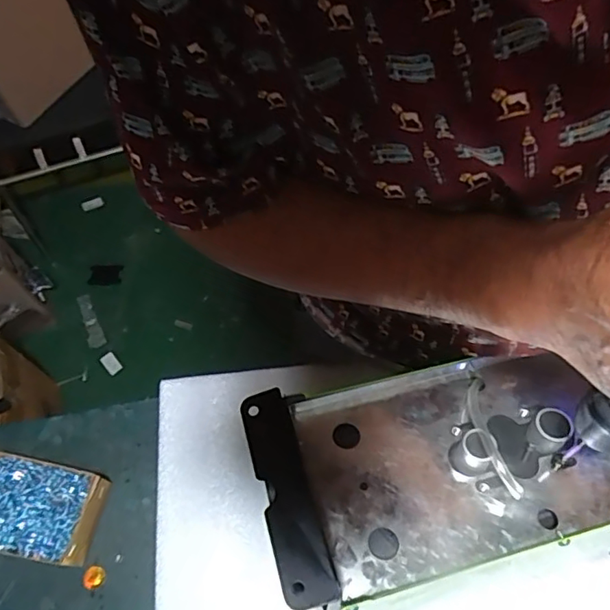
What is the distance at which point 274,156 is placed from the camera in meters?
0.310

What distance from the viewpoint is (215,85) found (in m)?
0.255

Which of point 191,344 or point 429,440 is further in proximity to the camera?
point 191,344

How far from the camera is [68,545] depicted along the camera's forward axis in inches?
21.32

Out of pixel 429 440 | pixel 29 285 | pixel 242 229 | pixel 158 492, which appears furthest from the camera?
pixel 29 285

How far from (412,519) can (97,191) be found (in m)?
1.716

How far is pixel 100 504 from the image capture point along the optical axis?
590 millimetres

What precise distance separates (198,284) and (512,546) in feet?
4.342

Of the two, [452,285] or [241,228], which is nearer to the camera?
[452,285]

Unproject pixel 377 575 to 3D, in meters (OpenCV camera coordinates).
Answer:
(0.045, 0.169, 0.324)

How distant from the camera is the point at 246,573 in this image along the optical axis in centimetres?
55.9

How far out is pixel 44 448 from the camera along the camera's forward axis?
2.098 ft

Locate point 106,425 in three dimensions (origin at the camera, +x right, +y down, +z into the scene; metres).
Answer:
(-0.249, 0.152, 0.660)

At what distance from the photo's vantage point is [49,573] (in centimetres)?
57.7

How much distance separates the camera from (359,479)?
0.363 metres

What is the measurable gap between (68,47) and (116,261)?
58.7 cm

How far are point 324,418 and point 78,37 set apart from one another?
52.01 inches

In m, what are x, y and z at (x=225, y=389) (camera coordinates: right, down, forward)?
(-0.099, 0.106, 0.657)

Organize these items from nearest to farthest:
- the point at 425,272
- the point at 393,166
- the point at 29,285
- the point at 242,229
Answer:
the point at 393,166 → the point at 425,272 → the point at 242,229 → the point at 29,285

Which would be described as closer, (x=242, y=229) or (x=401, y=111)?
(x=401, y=111)

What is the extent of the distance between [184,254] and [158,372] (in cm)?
37.9

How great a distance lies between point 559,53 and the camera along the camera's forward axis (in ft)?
0.649

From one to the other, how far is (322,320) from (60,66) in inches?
43.63
